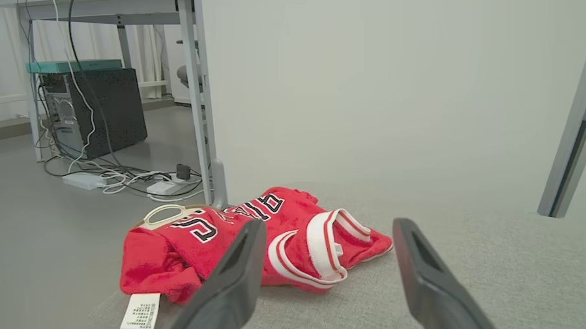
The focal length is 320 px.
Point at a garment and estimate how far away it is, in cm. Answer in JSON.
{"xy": [321, 242], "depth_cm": 27.7}
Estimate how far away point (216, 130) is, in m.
1.037
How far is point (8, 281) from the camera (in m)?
0.894
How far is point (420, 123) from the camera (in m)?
0.834
